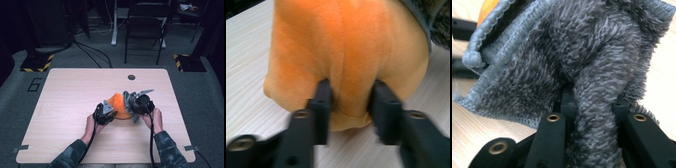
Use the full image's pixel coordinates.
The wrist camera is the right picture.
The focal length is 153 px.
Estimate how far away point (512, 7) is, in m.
0.081
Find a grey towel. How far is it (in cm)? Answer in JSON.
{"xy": [566, 52], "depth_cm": 9.1}
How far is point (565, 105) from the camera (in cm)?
8.0
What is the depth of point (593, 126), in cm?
7.5
